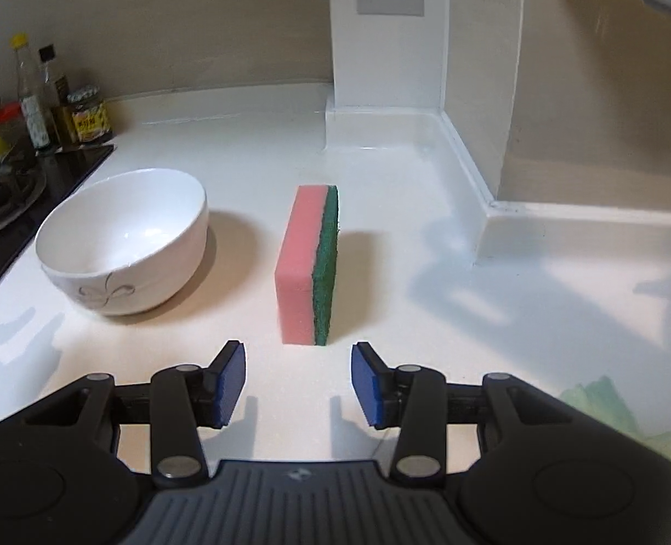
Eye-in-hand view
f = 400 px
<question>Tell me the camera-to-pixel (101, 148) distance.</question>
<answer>About 22.7 inches from the camera.</answer>
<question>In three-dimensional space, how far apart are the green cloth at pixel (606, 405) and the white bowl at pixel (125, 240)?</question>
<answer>Approximately 17.4 inches.</answer>
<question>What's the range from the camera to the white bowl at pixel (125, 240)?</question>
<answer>The white bowl at pixel (125, 240) sits about 14.3 inches away.</answer>
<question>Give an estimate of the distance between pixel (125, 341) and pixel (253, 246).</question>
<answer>6.0 inches or so.</answer>
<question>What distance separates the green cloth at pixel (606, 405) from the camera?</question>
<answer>Maybe 9.4 inches.</answer>
